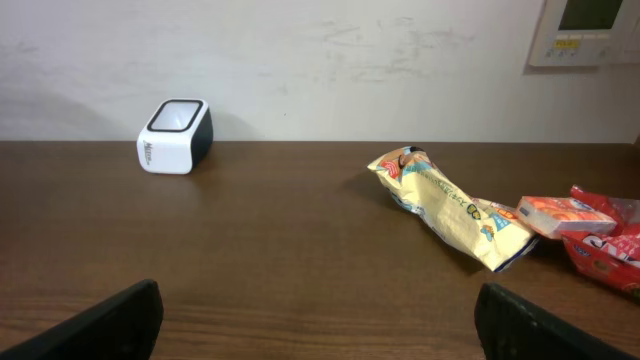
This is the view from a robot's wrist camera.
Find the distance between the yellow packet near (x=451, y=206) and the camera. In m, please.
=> 0.357m.
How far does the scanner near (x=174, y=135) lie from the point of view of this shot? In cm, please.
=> Roughly 50.0cm.
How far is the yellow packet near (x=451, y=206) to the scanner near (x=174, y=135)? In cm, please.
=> Estimated: 40.7cm.
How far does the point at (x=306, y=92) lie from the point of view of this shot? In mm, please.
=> It's about 598mm away.
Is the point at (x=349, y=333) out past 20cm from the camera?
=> yes
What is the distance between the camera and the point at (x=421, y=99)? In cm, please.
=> That's 59.7cm.
